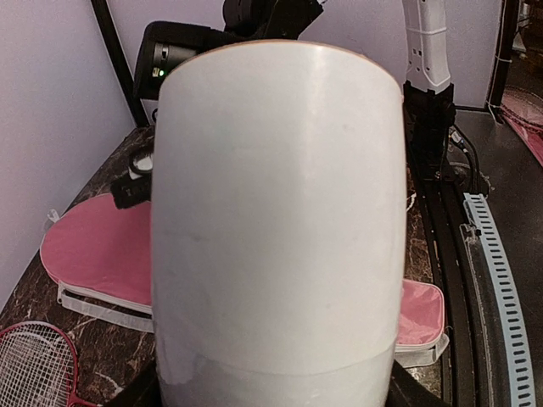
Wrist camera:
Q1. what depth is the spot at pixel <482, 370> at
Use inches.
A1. About 8.7 inches.

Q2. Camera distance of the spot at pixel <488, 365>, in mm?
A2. About 223 millimetres.

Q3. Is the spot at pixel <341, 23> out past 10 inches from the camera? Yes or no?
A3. Yes.

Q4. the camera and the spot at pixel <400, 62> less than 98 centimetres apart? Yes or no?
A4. Yes.

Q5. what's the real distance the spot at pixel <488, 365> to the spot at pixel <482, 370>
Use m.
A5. About 0.010 metres.

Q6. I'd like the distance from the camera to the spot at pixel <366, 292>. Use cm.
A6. About 4.6 centimetres.

